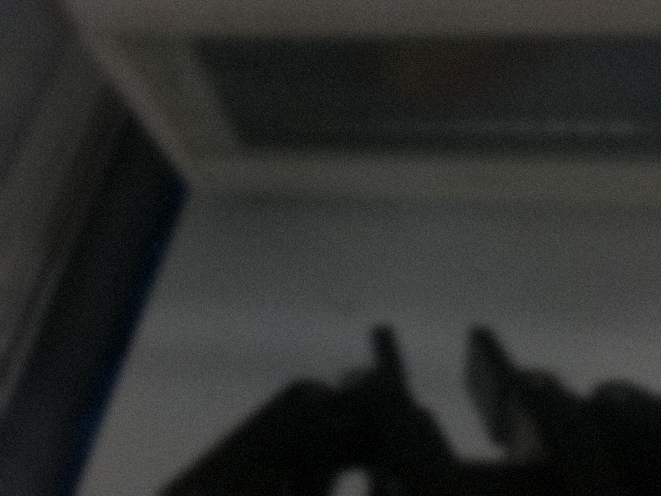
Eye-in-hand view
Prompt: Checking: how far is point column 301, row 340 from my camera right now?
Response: 458 millimeters

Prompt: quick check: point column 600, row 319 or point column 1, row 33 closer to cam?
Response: point column 600, row 319

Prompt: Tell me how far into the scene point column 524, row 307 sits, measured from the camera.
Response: 447 millimeters

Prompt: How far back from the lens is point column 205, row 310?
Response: 474 millimeters

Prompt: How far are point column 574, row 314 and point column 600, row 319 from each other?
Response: 17 millimeters

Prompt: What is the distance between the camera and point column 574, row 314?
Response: 442 millimeters

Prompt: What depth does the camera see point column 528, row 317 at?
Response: 444 millimeters

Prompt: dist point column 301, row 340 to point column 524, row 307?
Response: 162 millimeters

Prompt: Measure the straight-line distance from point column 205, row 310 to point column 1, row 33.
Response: 295 millimeters

